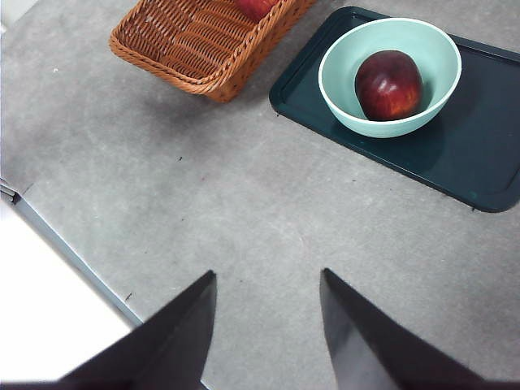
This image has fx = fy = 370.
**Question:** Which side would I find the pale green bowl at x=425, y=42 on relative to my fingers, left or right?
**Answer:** right

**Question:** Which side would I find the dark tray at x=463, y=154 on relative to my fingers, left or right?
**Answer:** right

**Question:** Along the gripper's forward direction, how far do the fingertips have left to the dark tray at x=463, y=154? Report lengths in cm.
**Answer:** 21.9

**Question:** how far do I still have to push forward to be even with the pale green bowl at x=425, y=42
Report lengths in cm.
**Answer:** 26.2

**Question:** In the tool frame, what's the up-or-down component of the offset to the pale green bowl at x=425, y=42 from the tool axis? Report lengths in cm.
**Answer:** 7.9 up

